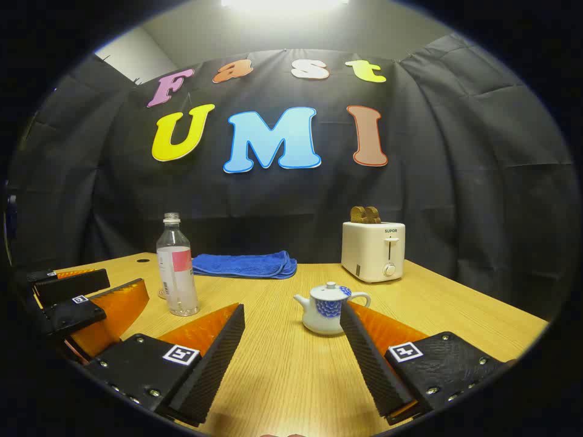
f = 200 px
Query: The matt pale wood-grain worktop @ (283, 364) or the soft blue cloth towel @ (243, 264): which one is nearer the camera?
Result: the matt pale wood-grain worktop
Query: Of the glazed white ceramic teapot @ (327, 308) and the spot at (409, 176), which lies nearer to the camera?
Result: the glazed white ceramic teapot @ (327, 308)
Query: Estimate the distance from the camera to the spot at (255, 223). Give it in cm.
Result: 65.9 cm
